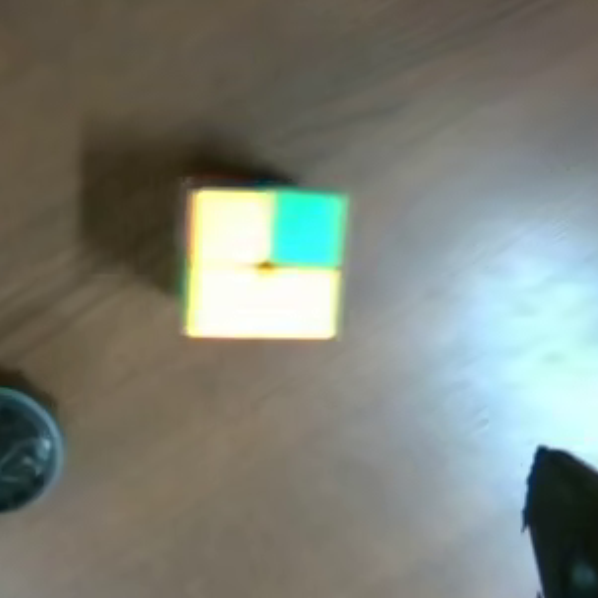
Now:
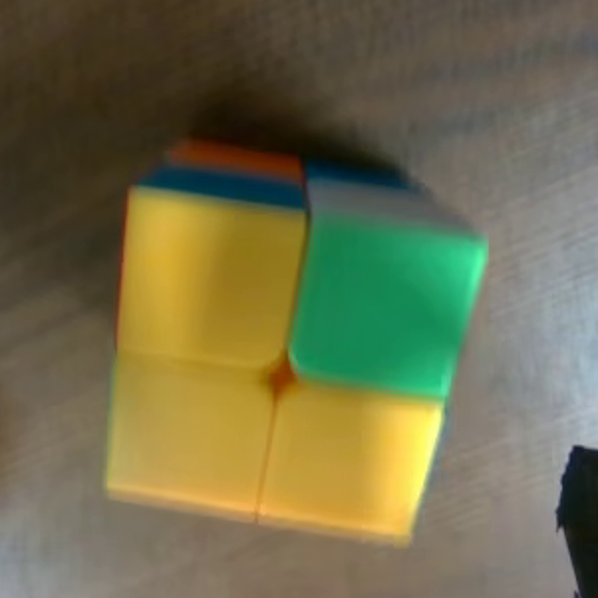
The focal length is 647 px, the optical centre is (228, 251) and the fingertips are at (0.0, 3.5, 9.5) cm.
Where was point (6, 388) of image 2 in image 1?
[89, 332]
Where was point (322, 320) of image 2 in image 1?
[282, 237]
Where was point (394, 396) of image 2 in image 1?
[317, 269]
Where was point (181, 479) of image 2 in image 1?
[225, 323]
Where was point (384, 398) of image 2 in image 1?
[312, 270]
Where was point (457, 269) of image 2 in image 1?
[339, 210]
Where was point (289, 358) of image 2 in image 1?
[269, 257]
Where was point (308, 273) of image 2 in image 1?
[274, 217]
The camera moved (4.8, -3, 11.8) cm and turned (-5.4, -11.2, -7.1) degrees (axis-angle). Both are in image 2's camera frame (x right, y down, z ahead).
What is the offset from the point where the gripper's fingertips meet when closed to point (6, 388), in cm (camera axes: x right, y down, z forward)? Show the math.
Match in image 1: (89, 332)
Lens distortion: small
Corrected for the turn = (89, 332) rotated by (5.4, 11.2, 7.1) degrees = (213, 260)
Shift in x = 213 - 6 = 207 px
Pixels from centre = 213 - 228 = -15 px
Depth = (focal length * move right - pixels from centre * move ahead) / shift = (647 * 4.8 - (-15) * 11.8) / 207 = (3105.6 - (-177)) / 207 = 3282.6 / 207 = 15.9 cm
Right of the camera = (x - centre x) * depth / focal length = (6 - 228) * 15.9 / 647 = -5.5 cm
Down from the camera = (y - centre y) * depth / focal length = (388 - 251) * 15.9 / 647 = 3.4 cm
From the fingertips = (right, down, depth) - fingertips = (-5.5, 3.4, 15.9) - (0.0, 3.5, 9.5) = (-5.5, -0.1, 6.4) cm
Would closing now pinch that exact spot? no
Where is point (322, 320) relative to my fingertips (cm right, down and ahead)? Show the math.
Match in image 1: (282, 237)
Lens distortion: small
Corrected for the turn = (282, 237) rotated by (5.4, 11.2, 7.1) degrees = (419, 189)
Shift in y = 189 - 320 = -131 px
Pixels from centre = 189 - 251 = -62 px
Depth = (focal length * move down - pixels from centre * move ahead) / shift = (647 * (-3) - (-62) * 11.8) / (-131) = (-1941 - (-731.6)) / (-131) = -1209.4 / (-131) = 9.2 cm
Right of the camera = (x - centre x) * depth / focal length = (322 - 228) * 9.2 / 647 = 1.3 cm
Down from the camera = (y - centre y) * depth / focal length = (320 - 251) * 9.2 / 647 = 1.0 cm
From the fingertips = (right, down, depth) - fingertips = (1.3, 1.0, 9.2) - (0.0, 3.5, 9.5) = (1.3, -2.5, -0.3) cm
Would closing now pinch that exact spot? no
